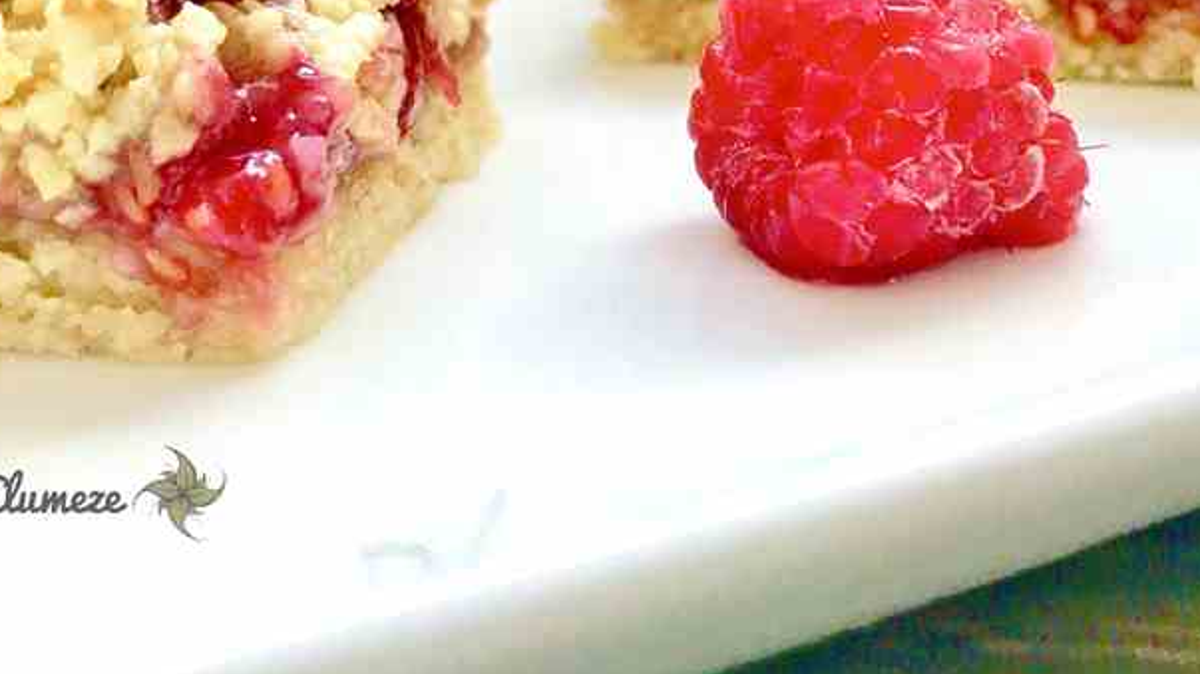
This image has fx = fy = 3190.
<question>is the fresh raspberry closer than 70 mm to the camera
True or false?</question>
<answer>false</answer>
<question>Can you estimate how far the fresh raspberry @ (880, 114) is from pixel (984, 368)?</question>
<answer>17 mm</answer>
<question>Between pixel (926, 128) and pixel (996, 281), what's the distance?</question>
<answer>9 mm</answer>
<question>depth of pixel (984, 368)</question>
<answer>163 mm</answer>
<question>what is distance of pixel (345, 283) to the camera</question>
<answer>177 mm</answer>
